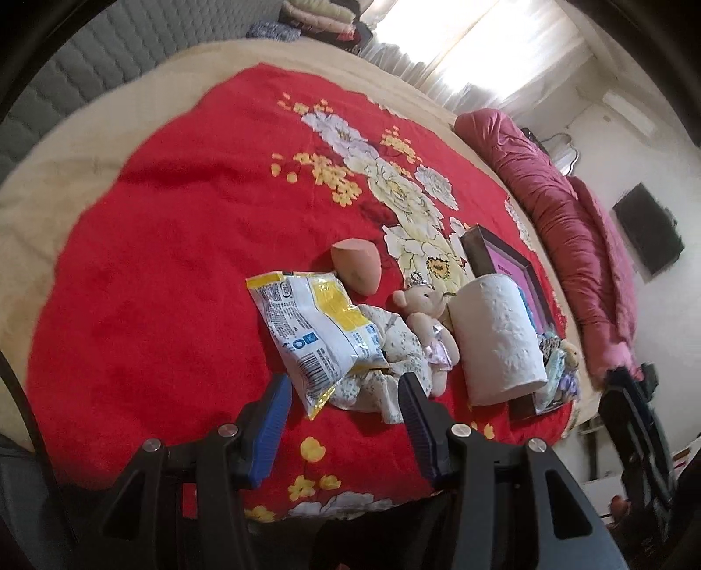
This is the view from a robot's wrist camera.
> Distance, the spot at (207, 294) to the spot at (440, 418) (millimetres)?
160 mm.
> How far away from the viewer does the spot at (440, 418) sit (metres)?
0.084 m.
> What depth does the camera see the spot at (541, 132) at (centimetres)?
219.9 cm.
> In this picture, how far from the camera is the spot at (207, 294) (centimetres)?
16.7 cm.
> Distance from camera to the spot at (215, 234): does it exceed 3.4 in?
Yes.
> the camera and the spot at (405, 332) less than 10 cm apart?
No.
